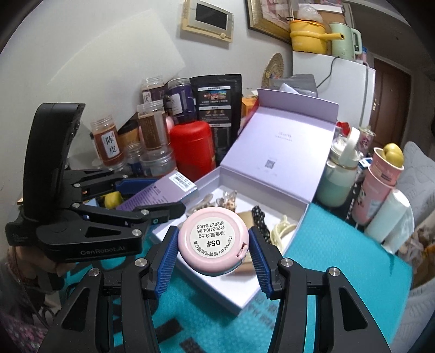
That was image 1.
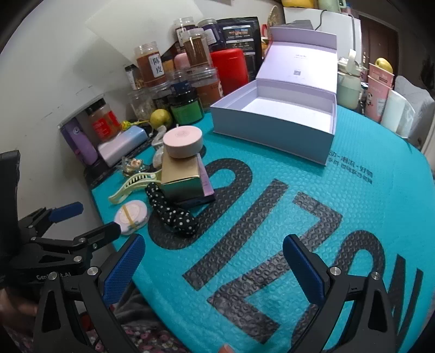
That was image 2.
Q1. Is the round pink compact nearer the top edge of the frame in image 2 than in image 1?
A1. yes

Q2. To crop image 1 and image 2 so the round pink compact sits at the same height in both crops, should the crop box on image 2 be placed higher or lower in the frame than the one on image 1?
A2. higher

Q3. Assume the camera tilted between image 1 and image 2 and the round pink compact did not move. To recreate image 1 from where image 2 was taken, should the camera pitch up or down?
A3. up

